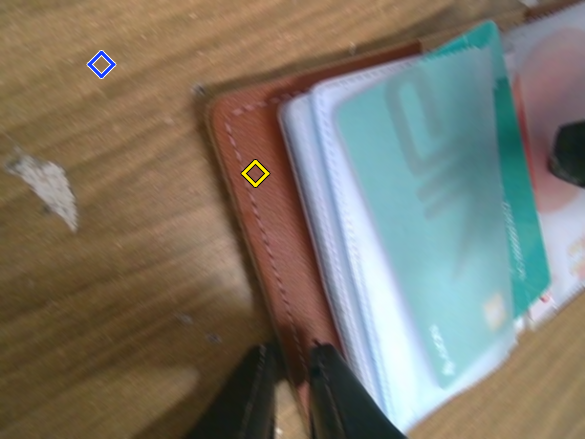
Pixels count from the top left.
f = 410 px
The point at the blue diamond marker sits 0.07 m from the camera.
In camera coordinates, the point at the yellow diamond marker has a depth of 0.08 m.
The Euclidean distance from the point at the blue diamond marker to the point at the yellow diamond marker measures 0.03 m.
